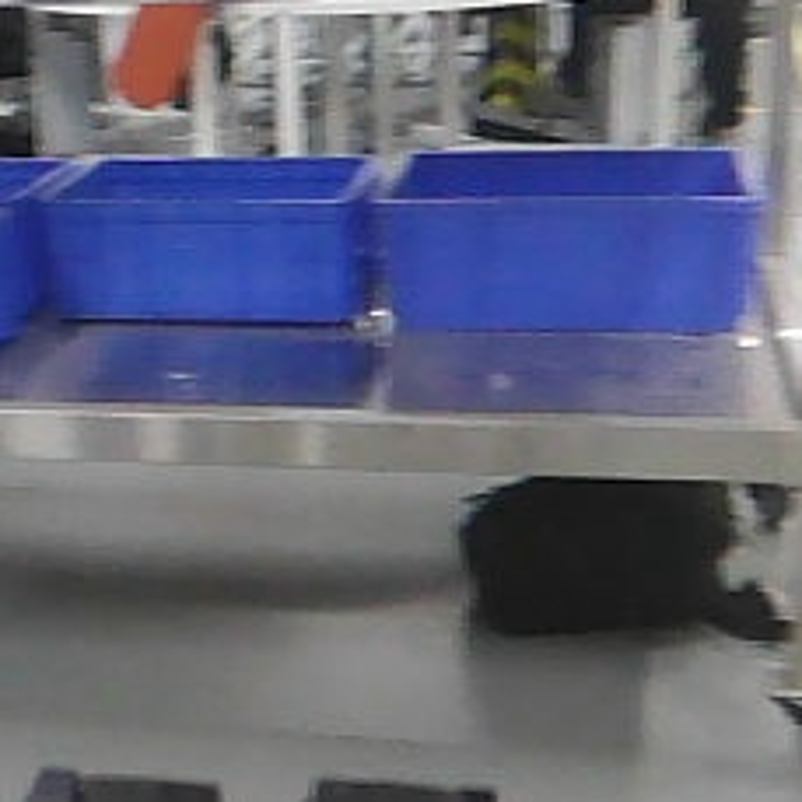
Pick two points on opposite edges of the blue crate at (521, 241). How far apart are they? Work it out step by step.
Physical size ≈ 42.8 cm
Opposite edges: (386, 241), (754, 241)
Size in the image = 754 - 386 = 368 px
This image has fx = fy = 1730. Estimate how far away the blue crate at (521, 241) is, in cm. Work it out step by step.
Depth = focal length · physical size / size in the image = 1730 · 42.8 / 368 = 201.2 cm
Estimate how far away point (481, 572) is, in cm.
214.0
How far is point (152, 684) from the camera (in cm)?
209.3
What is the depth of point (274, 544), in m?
2.411
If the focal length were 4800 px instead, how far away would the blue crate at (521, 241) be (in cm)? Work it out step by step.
Depth = focal length · physical size / size in the image = 4800 · 42.8 / 368 = 558.3 cm
